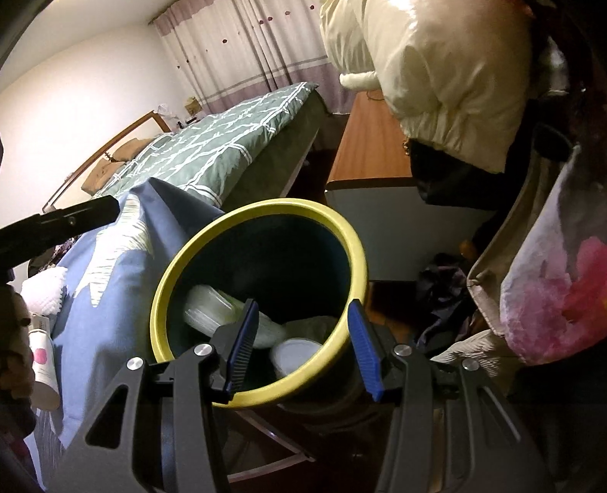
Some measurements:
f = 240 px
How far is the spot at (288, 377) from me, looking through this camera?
Along the camera's viewing axis, the spot at (288, 377) is 13.8 cm out.
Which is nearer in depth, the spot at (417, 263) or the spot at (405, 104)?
For the spot at (417, 263) versus the spot at (405, 104), closer to the camera is the spot at (405, 104).
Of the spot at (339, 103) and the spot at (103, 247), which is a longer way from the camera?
Looking at the spot at (339, 103) and the spot at (103, 247), the one further back is the spot at (339, 103).
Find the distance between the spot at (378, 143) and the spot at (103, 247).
The distance of the spot at (378, 143) from the spot at (103, 247) is about 66.6 cm.
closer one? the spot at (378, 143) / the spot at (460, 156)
From the camera's viewpoint, the closer of the spot at (378, 143) and the spot at (460, 156) is the spot at (460, 156).
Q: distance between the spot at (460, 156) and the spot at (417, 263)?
The estimated distance from the spot at (417, 263) to the spot at (460, 156) is 54.1 cm.
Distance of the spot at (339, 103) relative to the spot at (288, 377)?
The Euclidean distance from the spot at (288, 377) to the spot at (339, 103) measures 284.8 cm.
